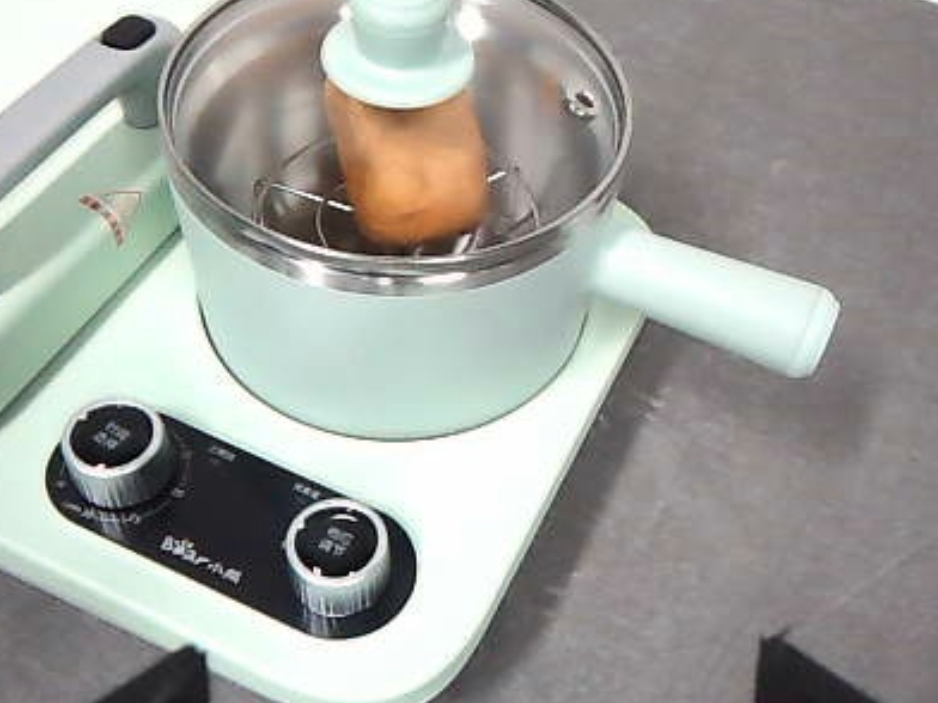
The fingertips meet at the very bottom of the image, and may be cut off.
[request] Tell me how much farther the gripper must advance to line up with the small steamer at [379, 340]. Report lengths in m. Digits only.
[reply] 0.224
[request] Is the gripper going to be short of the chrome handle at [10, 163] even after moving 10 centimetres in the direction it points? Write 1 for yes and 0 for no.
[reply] 1
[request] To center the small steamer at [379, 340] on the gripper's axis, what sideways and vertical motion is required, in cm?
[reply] 3.3 to the left, then 2.8 down
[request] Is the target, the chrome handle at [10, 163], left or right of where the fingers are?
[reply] left
